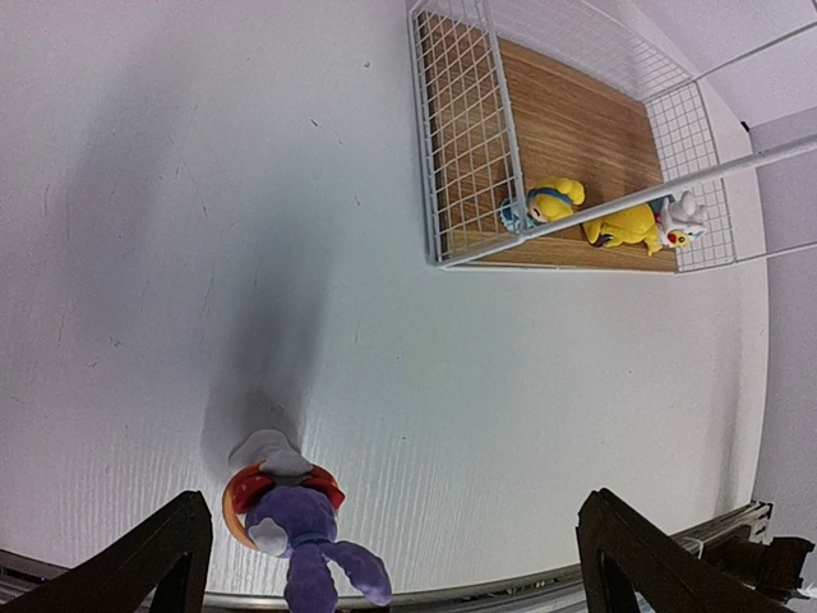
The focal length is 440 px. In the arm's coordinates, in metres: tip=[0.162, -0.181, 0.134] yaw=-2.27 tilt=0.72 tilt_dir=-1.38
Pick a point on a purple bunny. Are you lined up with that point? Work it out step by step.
Purple bunny: at (290, 524)
Where the gripper would land if lowered straight down: (269, 423)
Offset right in the image ≈ -0.009 m (measured in the arm's xy plane; from this camera angle, the point appears right of the landing spot)
Offset up in the image ≈ -0.025 m
Image right, in the arm's axes = (cos(yaw), sin(yaw)) = (cos(-2.27), sin(-2.27)) = (-0.644, -0.765)
Image up, in the arm's axes = (-sin(yaw), cos(yaw)) = (0.765, -0.644)
Move = offset right × image right + offset up × image up = -0.009 × (-0.644, -0.765) + (-0.025) × (0.765, -0.644) = (-0.013, 0.023) m
Goal = tip + move = (0.162, -0.181) + (-0.013, 0.023) = (0.149, -0.158) m
Distance to move = √((-0.013)² + 0.023²) = 0.026 m
Lined up (within 0.02 m)? 0.026 ≥ 0.02, so no
